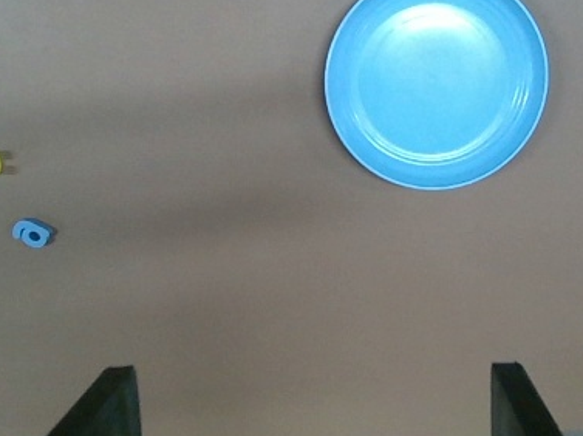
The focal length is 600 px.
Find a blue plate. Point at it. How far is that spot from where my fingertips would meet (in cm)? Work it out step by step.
Where the fingertips would meet: at (316, 373), depth ≈ 16.4 cm
Blue plate: at (438, 78), depth ≈ 54.6 cm
Forward = object depth - fingertip depth = 54.6 - 16.4 = 38.2 cm
Right of the fingertips ≈ 8.6 cm
Down from the fingertips ≈ -13.0 cm
Straight-line distance = sqrt(forward^2 + right^2 + down^2) = sqrt(38.2^2 + 8.6^2 + (-13.0)^2) = 41.3 cm
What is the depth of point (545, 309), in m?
0.609
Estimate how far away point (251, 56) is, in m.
0.543
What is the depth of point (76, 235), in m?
0.586
